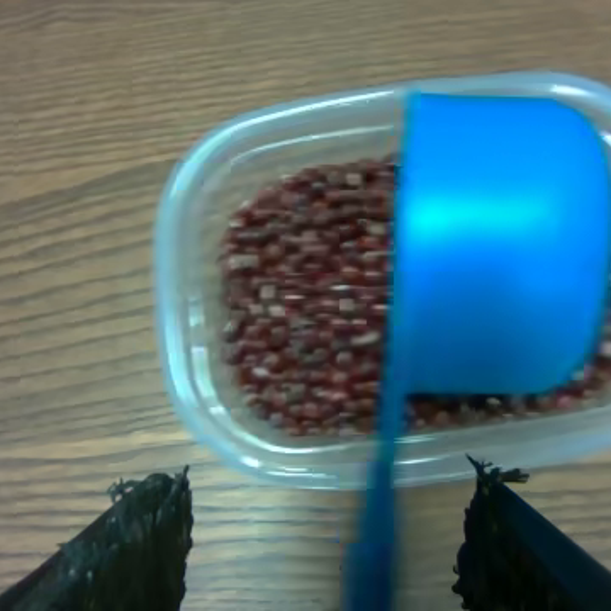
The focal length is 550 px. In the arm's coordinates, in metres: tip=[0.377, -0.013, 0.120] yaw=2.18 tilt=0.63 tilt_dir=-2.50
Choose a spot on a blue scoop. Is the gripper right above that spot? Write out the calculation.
Blue scoop: at (501, 238)
Going straight down, the gripper lands at: (341, 471)
Offset right in the picture ≈ 0.037 m
Offset up in the picture ≈ 0.055 m
Picture right, in the arm's axes = (cos(yaw), sin(yaw)) = (cos(2.18), sin(2.18)) = (-0.572, 0.820)
Picture up, in the arm's axes = (-sin(yaw), cos(yaw)) = (-0.820, -0.572)
Move = offset right · picture right + offset up · picture up = 0.037 · (-0.572, 0.820) + 0.055 · (-0.820, -0.572) = (-0.066, -0.001) m
Target = tip + move = (0.377, -0.013) + (-0.066, -0.001) = (0.311, -0.014) m
Distance to move = √((-0.066)² + (-0.001)²) = 0.066 m
Lined up (within 0.02 m)? 0.066 ≥ 0.02, so no
